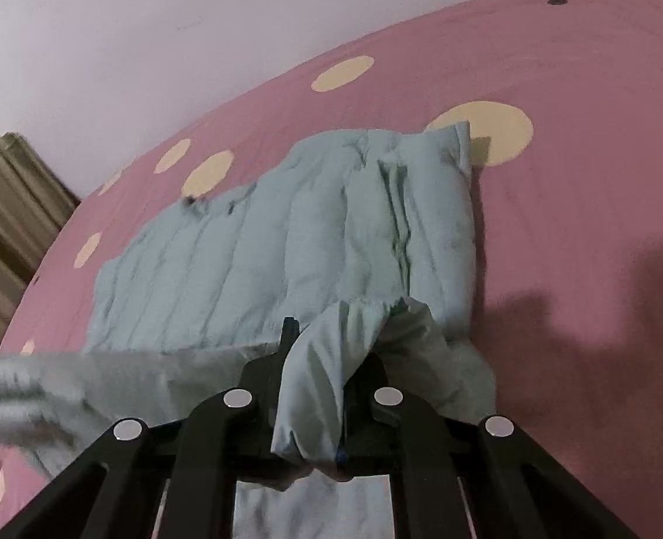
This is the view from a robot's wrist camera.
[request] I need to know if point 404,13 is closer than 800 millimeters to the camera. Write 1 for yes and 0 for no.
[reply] 1
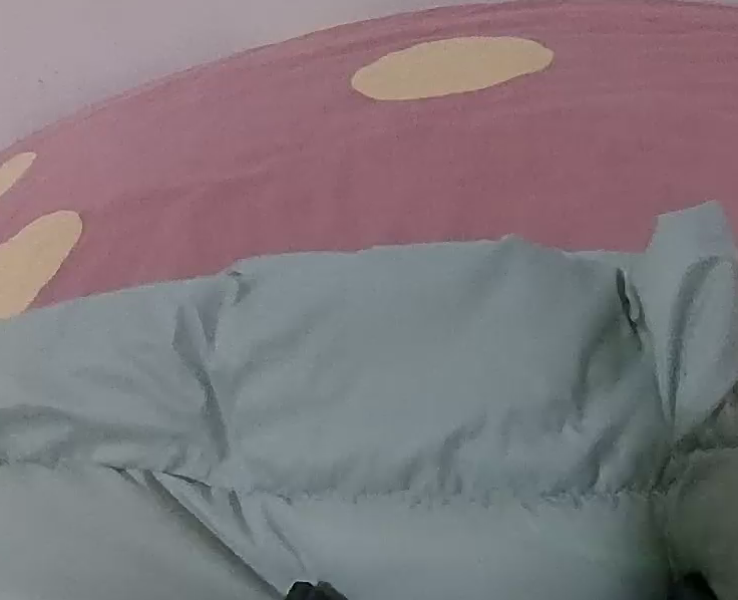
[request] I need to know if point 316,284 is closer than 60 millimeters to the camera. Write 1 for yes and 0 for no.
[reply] 0
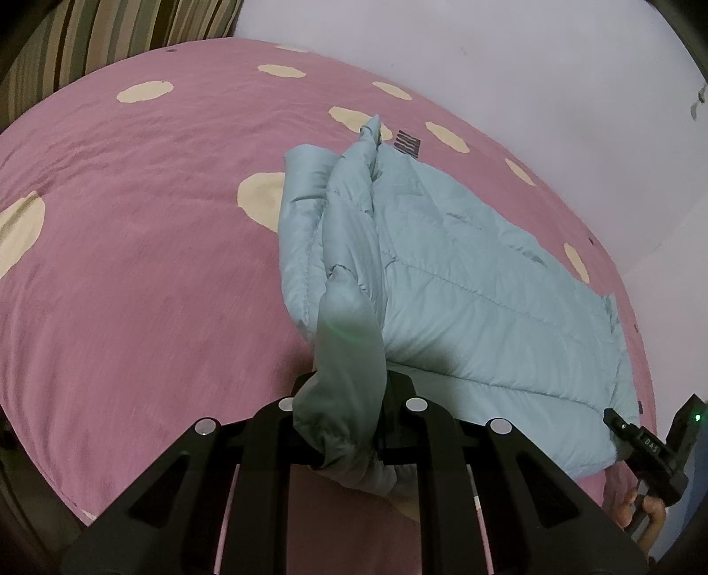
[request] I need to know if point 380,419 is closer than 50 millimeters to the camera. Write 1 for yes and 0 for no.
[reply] 0
